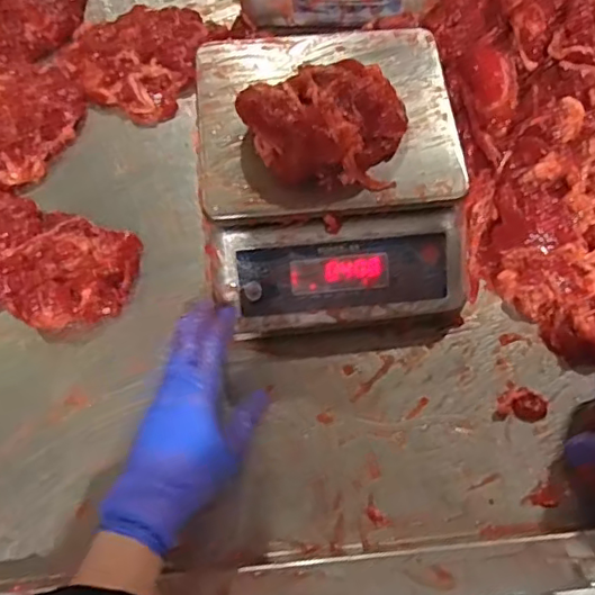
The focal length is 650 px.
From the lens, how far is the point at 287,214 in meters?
0.53

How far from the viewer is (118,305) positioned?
2.003 feet

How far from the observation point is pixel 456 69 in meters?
0.67

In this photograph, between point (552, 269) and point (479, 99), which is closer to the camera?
point (552, 269)

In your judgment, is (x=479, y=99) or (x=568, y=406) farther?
(x=479, y=99)

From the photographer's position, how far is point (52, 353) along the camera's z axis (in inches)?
23.59

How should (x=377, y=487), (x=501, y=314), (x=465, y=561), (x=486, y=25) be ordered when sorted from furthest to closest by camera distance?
(x=486, y=25) > (x=501, y=314) > (x=377, y=487) > (x=465, y=561)

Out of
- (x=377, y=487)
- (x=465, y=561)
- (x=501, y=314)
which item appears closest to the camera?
(x=465, y=561)

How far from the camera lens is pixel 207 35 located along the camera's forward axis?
0.72 meters

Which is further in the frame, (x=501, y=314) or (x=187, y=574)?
(x=501, y=314)

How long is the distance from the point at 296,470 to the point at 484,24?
0.50 m

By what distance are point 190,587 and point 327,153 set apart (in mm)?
347

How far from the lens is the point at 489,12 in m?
0.68

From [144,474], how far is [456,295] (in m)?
0.30

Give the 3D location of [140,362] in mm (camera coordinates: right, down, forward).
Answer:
(-143, 59, 609)

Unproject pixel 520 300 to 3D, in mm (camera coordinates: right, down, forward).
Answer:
(212, 3, 603)

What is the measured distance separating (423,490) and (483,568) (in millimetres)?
78

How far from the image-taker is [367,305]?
573 mm

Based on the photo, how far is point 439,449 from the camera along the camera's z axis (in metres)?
0.57

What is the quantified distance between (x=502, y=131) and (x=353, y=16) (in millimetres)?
214

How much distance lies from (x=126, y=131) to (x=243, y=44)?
0.18 m

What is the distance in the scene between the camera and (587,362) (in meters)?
0.58

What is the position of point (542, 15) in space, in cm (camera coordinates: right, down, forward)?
(25.2, -29.0, 63.6)
